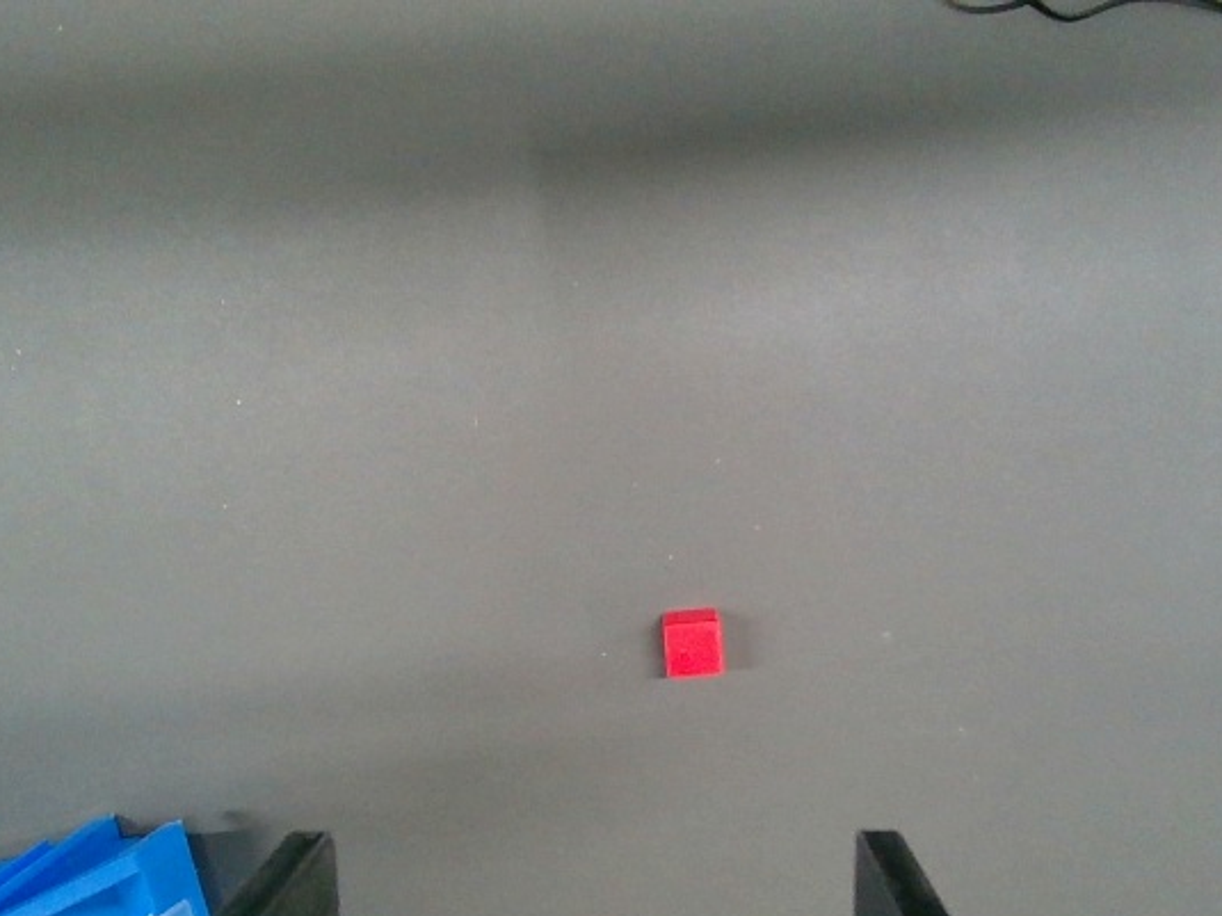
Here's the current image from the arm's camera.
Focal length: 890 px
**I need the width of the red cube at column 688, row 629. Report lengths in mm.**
Best guess: 37 millimetres.

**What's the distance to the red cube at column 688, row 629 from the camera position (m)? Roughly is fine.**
About 0.57 metres.

